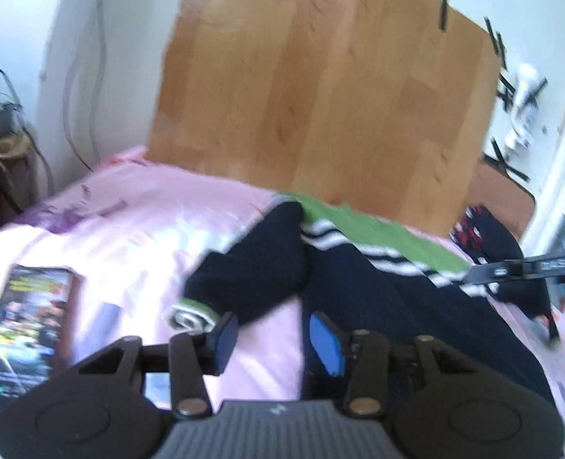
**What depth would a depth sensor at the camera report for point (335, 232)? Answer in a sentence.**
The camera is 40.8cm from point (335, 232).

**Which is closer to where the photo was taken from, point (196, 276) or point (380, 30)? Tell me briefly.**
Should be point (196, 276).

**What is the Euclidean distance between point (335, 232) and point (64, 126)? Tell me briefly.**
Somewhere around 55.8cm.

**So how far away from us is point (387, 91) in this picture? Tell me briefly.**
Looks like 54.7cm.

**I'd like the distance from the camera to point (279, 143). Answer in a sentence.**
It's roughly 58.1cm from the lens.

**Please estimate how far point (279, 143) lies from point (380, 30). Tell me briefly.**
Around 34.5cm.

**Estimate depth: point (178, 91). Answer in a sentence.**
It's roughly 51.9cm from the lens.

